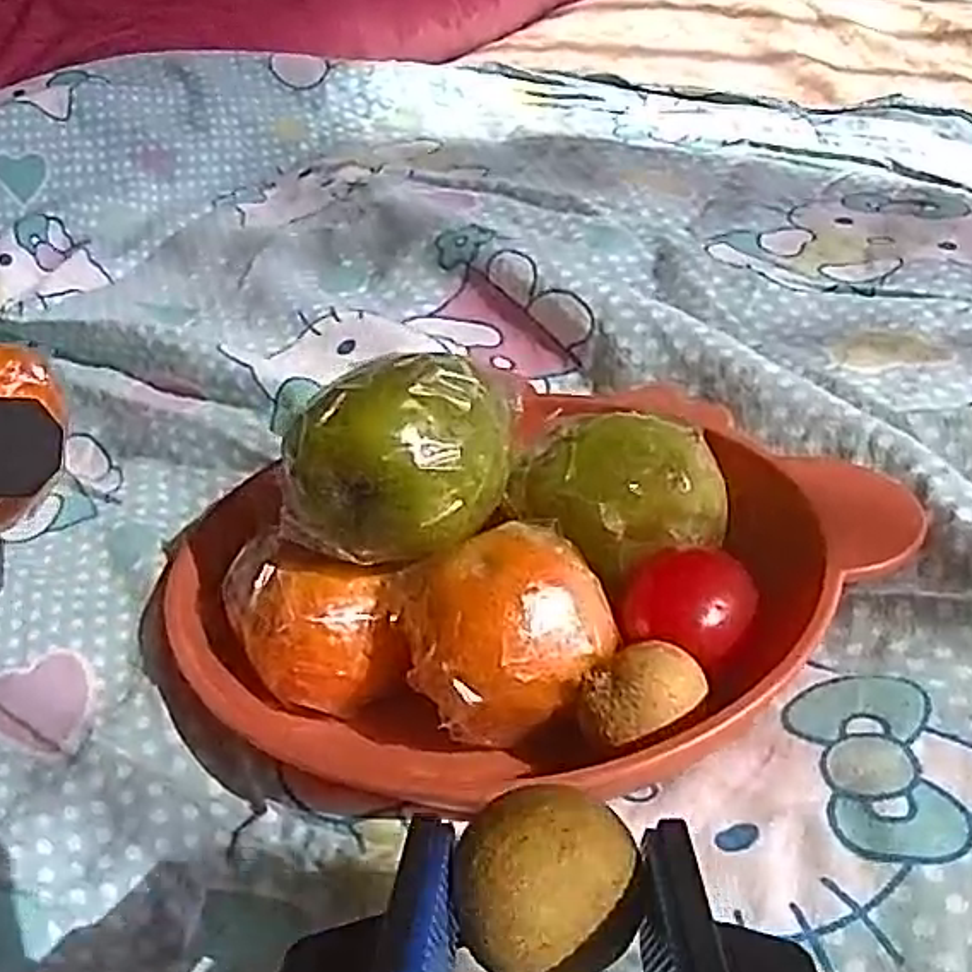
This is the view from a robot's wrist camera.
- Suppose I flip the picture like a mirror. Where does the green fruit at (401, 457) land relative to the red tomato at (687, 596): left or right?
- Right.
- If the picture were rotated 270 degrees clockwise, would the red tomato at (687, 596) appear below or above the green fruit at (401, 457)?
- Above.
- With x increasing rightward, is the step dx from the image centre to the orange plate at (810, 526) positive?
- Yes.
